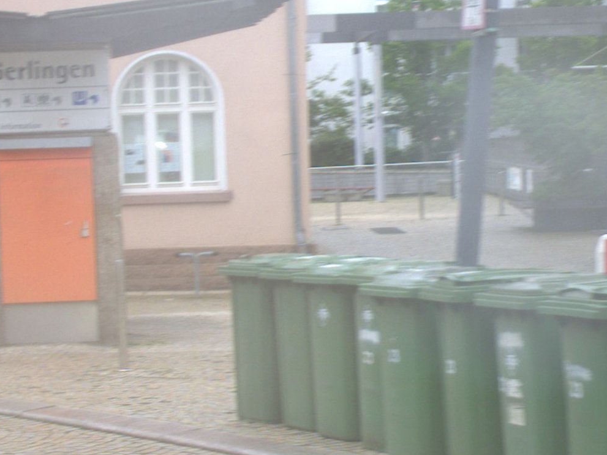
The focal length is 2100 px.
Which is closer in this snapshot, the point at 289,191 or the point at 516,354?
the point at 516,354

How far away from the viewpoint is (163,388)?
16.5 m

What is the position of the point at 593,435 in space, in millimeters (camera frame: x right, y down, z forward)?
(1199, 855, 8665)

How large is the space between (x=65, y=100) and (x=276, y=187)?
10.6 metres

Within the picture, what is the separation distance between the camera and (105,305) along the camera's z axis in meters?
20.1

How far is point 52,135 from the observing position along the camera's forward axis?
1997 cm

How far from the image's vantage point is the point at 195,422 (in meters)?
14.2

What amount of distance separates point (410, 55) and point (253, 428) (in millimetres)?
59351

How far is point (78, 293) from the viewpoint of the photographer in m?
20.0

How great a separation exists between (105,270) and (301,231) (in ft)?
34.5

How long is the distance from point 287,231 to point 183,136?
2078 mm

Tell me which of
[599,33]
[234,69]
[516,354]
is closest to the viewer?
[516,354]

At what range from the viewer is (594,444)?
8.68m

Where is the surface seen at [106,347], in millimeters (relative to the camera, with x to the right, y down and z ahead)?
(-1889, 1144, 20111)

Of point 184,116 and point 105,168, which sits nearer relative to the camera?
point 105,168

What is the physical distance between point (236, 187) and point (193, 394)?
1469 cm

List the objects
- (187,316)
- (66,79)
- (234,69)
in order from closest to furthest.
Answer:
(66,79) → (187,316) → (234,69)

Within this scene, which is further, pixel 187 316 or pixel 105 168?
pixel 187 316

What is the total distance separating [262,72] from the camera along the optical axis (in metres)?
30.2

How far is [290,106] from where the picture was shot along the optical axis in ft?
99.4

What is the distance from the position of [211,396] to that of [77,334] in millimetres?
4563

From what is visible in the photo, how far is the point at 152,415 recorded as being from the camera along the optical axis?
14.6m

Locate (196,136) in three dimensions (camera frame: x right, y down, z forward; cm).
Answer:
(-156, -133, 3070)
